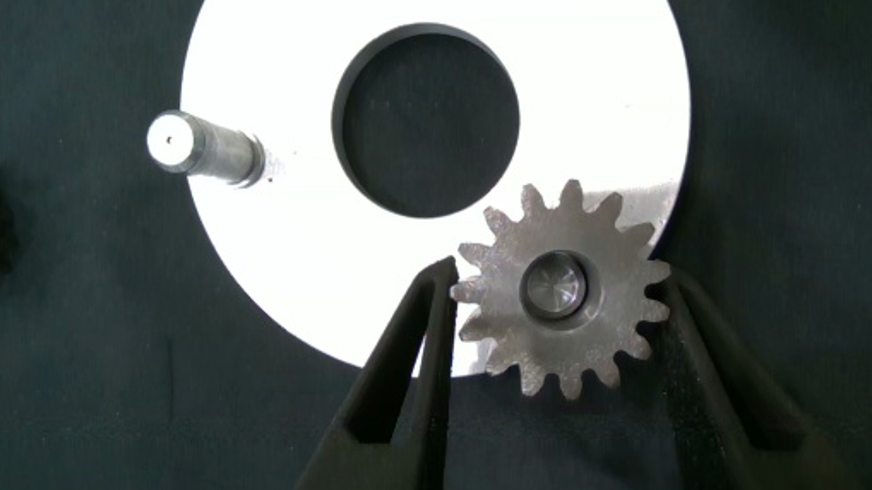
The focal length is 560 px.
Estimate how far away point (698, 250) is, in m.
0.15
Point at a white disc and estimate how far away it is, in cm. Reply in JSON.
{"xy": [324, 256], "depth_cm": 15.0}
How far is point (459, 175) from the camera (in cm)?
15.2
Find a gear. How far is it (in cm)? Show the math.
Position in the image: (567, 271)
Edge pixels: (456, 284), (643, 292)
Apparent span = sqrt((643 - 456)^2 + (292 - 284)^2) = 187 px
True span: about 3.5 cm
Depth = focal length * true span / apparent span = 560 * 3.5 / 187 = 10.5 cm
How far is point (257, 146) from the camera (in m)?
0.15
